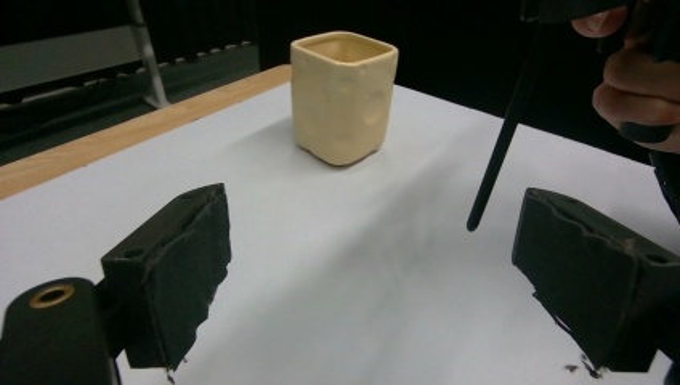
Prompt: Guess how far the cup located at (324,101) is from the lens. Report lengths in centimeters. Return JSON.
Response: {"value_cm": 32.2}

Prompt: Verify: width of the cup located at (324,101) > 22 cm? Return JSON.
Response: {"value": false}

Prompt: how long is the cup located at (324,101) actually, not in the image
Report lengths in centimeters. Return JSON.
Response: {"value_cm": 14.1}

